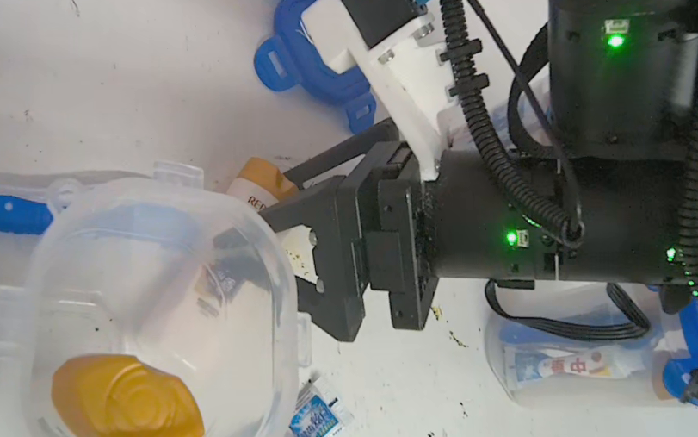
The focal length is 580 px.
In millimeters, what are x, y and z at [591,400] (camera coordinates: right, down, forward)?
(152, 106, 403)

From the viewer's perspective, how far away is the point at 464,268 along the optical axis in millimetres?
257

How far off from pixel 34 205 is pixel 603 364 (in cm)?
33.6

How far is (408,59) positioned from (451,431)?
257 millimetres

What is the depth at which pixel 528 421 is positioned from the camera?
1.515 feet

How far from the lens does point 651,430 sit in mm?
571

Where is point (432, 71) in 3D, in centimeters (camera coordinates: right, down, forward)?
(3.5, -5.9, 24.7)

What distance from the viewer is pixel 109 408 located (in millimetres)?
155

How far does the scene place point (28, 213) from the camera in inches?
10.13

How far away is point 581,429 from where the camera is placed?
501mm

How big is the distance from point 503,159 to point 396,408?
0.668 feet

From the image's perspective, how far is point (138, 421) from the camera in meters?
0.157

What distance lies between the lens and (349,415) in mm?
357

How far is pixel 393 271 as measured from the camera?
0.812 feet

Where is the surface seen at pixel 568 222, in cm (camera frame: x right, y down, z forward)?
(8.0, 0.0, 22.8)
